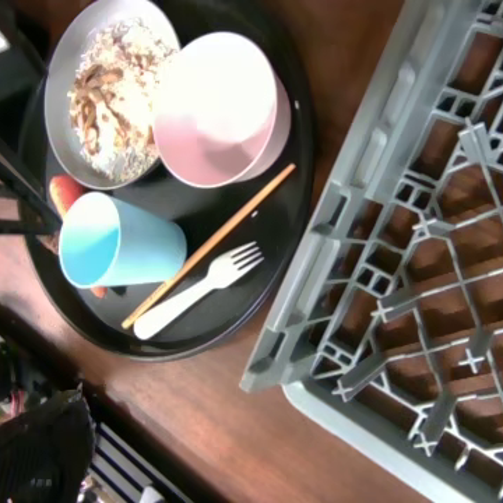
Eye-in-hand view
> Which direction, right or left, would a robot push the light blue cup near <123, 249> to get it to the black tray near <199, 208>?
right
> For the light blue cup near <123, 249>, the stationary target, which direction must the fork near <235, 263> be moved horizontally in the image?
left
